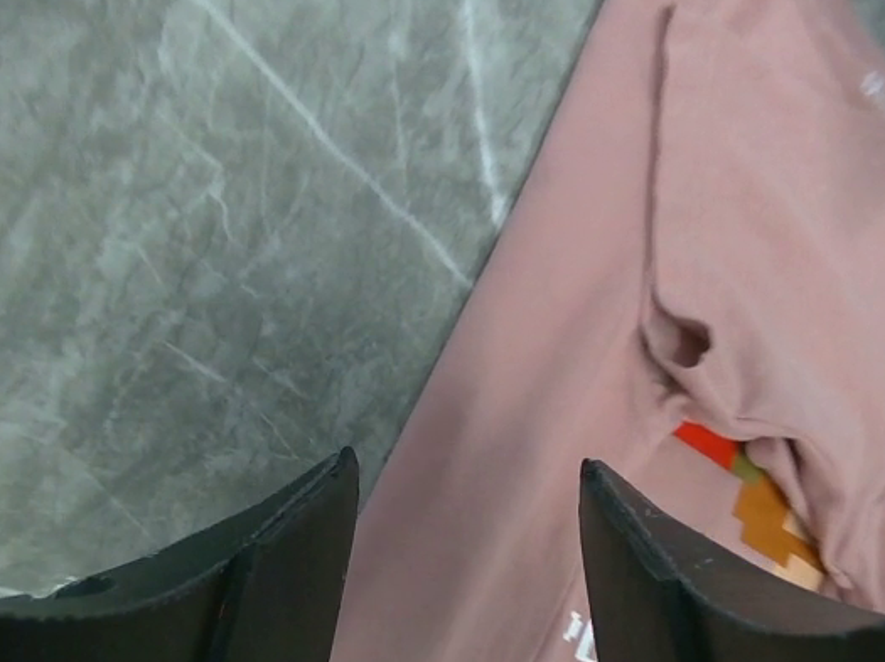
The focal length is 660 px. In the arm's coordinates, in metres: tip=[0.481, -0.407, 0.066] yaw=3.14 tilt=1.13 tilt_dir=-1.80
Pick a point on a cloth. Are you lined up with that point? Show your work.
Cloth: pixel (762, 246)
Going straight down, the gripper lands at: (407, 481)
Gap right in the image ≈ 0.147 m
Gap up in the image ≈ 0.100 m
Image right, in the arm's axes = (cos(yaw), sin(yaw)) = (cos(3.14), sin(3.14)) = (-1.000, 0.002)
Image up, in the arm's axes = (-sin(yaw), cos(yaw)) = (-0.002, -1.000)
Move = gap right · image right + gap up · image up = 0.147 · (-1.000, 0.002) + 0.100 · (-0.002, -1.000) = (-0.147, -0.100) m
New position = tip + move = (0.481, -0.407) + (-0.147, -0.100) = (0.334, -0.507) m
Distance to move = √((-0.147)² + (-0.100)²) = 0.178 m
Lined up (within 0.02 m)? 0.178 ≥ 0.02, so no
